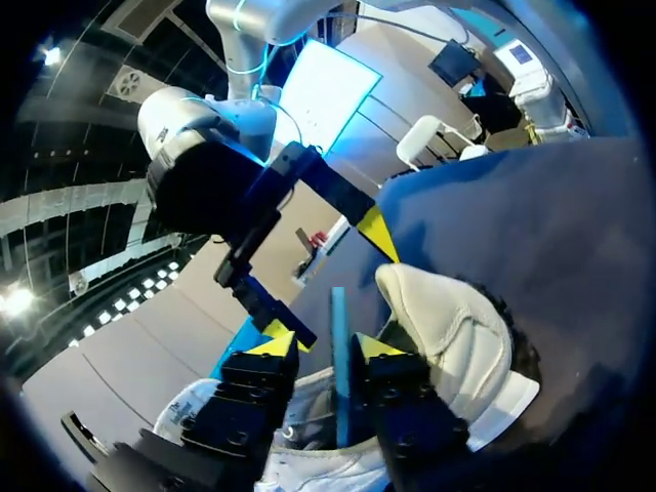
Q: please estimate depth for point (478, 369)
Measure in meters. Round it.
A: 0.06 m
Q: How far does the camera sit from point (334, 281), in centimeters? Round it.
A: 64 cm
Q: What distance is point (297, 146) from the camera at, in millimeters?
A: 137 mm
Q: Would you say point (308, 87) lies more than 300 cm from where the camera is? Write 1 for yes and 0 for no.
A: 0
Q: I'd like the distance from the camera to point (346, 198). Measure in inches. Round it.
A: 5 in
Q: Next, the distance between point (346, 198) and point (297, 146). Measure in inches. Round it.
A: 2 in
